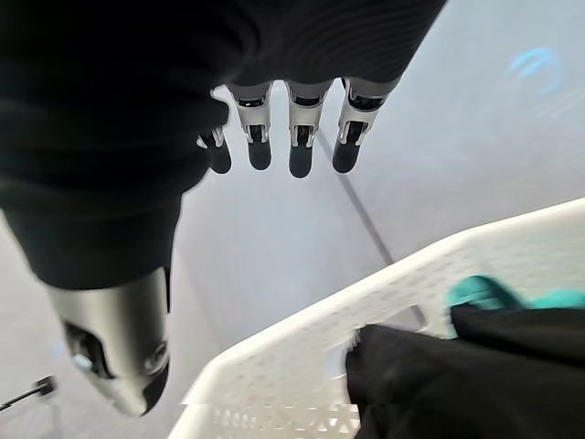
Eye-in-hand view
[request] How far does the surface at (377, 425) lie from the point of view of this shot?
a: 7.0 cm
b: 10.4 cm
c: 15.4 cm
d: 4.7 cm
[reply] c: 15.4 cm
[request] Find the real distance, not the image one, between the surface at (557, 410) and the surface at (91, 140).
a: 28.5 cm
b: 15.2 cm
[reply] b: 15.2 cm
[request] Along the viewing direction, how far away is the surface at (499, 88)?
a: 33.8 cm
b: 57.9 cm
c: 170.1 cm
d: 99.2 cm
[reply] a: 33.8 cm
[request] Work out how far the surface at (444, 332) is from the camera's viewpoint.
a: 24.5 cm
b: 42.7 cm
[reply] a: 24.5 cm
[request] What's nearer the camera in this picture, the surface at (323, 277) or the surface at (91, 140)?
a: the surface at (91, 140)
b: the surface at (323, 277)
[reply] a: the surface at (91, 140)
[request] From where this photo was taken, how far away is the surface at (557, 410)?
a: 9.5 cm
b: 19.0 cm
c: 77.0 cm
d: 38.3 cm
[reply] a: 9.5 cm
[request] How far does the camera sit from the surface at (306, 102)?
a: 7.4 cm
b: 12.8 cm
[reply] b: 12.8 cm
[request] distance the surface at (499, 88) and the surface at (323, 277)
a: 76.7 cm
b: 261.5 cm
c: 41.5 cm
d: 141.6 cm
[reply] c: 41.5 cm
